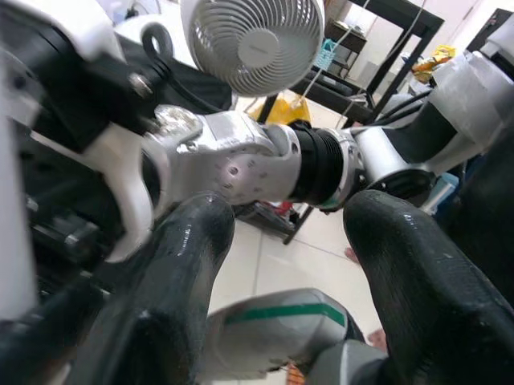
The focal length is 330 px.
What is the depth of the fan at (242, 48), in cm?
66.0
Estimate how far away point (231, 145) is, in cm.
20.0
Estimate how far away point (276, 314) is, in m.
0.391
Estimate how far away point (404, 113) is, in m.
0.284
